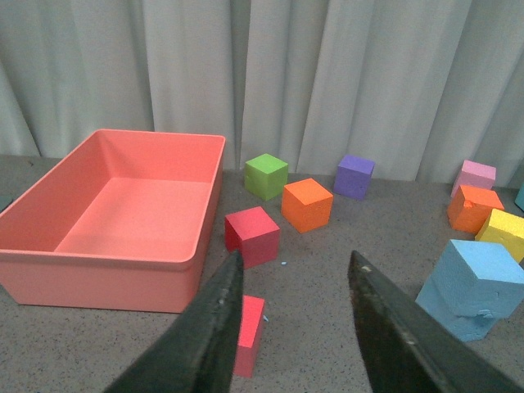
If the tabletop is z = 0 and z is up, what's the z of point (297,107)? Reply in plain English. It's 5.7 inches up.
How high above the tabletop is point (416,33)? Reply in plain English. It's 11.6 inches up.
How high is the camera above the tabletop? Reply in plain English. It's 13.7 inches up.
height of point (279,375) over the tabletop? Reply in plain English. Its height is 0.0 inches.
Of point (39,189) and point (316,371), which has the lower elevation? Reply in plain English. Point (316,371) is lower.
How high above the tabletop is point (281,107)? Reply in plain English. It's 5.7 inches up.
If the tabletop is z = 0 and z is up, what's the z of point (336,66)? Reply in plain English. It's 9.2 inches up.
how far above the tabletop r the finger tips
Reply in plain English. The drop is 10.9 inches.
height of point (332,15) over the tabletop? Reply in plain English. Its height is 12.3 inches.
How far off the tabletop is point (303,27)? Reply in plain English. Its height is 11.4 inches.
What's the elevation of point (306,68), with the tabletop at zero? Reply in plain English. It's 8.6 inches up.
